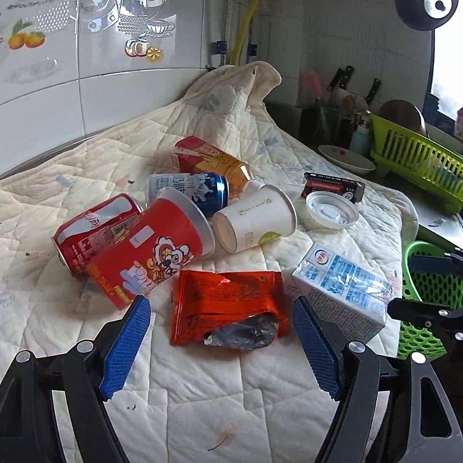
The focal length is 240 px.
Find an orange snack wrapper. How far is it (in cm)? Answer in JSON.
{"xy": [226, 306], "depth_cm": 20.6}
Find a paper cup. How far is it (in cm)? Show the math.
Pixel: (253, 222)
Endpoints: (243, 196), (259, 245)
Span in pixels = √((259 − 243)² + (245 − 196)²) = 52 px
Actual span ≈ 6.1 cm
Depth = focal length × actual span / span in pixels = 240 × 6.1 / 52 = 28.2 cm
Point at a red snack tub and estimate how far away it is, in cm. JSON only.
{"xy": [148, 250], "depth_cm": 20.1}
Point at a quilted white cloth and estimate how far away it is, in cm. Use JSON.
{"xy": [40, 288], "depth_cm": 21.8}
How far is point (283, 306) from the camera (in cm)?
21.5
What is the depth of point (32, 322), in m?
0.181
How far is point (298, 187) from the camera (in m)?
0.440
